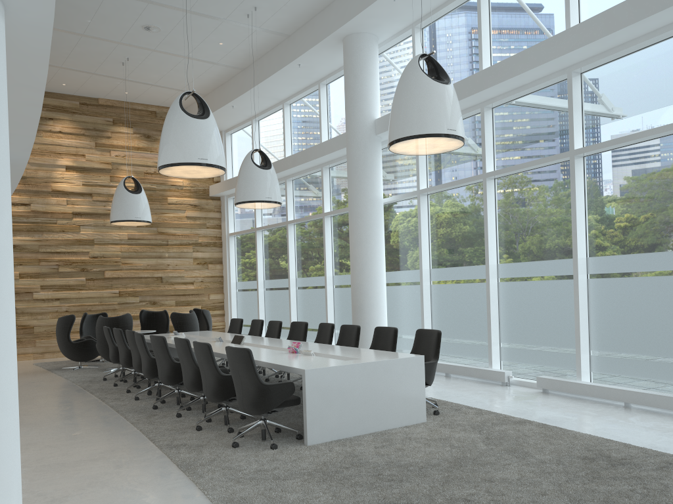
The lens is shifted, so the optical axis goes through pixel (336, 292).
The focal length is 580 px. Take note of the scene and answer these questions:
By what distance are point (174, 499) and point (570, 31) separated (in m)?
6.81

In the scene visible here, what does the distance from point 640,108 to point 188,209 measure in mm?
12270

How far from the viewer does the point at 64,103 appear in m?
14.8

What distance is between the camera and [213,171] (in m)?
7.63

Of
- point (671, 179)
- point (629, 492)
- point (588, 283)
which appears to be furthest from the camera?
point (588, 283)

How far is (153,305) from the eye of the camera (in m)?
15.9

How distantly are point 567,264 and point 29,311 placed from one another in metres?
12.5

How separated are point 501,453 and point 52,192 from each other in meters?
13.4

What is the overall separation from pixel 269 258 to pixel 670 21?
419 inches

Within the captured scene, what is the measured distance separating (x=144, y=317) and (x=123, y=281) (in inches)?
69.9

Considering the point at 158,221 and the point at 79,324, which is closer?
the point at 79,324

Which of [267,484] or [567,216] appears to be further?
[567,216]

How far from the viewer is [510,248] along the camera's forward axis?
28.8 ft

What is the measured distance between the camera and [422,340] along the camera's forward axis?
709 centimetres

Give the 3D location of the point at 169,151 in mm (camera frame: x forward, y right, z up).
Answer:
(7246, -2071, 1756)

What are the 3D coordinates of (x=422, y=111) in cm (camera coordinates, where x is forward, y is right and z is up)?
(625, 92, 194)

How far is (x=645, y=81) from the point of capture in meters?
6.84

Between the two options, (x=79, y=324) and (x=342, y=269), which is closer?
(x=342, y=269)

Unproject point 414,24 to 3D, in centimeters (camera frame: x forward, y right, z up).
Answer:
(1026, 137, 472)

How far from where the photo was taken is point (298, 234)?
46.5ft

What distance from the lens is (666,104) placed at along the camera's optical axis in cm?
664

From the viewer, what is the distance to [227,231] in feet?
55.0

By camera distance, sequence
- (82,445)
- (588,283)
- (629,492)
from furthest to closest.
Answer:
(588,283) → (82,445) → (629,492)
